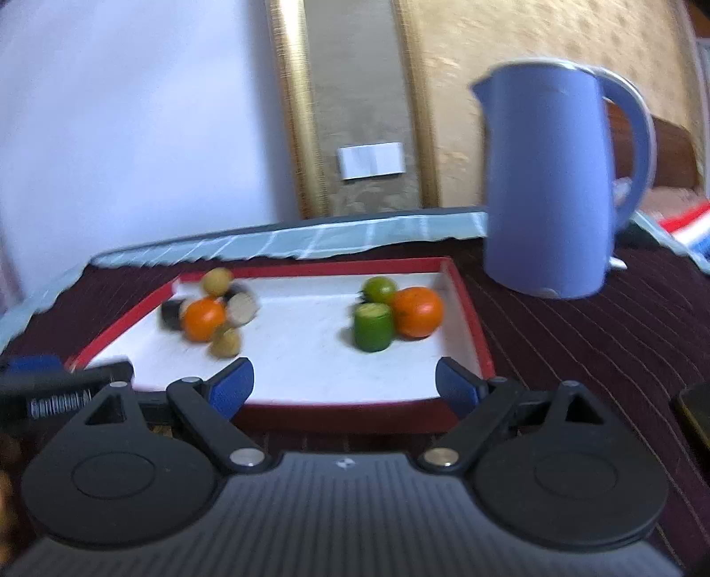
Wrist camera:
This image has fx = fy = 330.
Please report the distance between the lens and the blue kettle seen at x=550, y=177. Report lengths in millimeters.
248mm

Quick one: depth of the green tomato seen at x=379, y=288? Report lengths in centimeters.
28.3cm

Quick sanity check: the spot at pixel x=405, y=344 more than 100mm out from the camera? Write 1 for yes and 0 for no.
1

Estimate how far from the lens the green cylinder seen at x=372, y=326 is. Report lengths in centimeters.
23.9cm

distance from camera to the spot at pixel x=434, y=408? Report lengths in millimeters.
154mm

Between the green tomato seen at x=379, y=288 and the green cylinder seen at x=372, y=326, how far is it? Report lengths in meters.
0.052m

